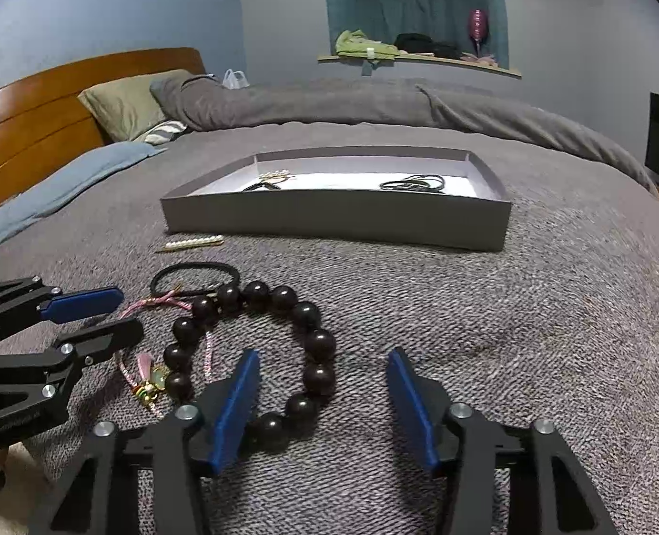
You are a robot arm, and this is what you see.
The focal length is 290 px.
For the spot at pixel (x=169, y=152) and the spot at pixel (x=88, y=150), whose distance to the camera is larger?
the spot at pixel (x=88, y=150)
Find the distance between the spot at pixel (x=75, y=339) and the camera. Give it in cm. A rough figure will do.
10 cm
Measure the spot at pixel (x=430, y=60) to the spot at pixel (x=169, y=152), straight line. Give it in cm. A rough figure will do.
208 cm
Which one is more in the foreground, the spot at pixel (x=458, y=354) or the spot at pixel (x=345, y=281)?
the spot at pixel (x=458, y=354)
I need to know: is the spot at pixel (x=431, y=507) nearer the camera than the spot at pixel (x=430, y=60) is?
yes
